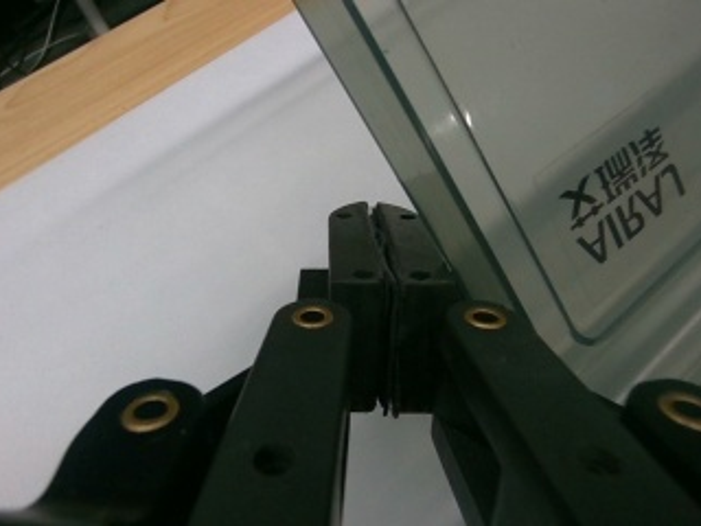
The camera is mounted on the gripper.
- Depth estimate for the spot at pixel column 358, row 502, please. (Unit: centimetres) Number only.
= 11.0
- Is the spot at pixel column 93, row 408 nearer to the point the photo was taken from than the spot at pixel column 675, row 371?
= Nope.
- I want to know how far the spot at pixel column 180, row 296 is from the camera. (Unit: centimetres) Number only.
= 14.3
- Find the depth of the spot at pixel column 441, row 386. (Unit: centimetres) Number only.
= 8.3
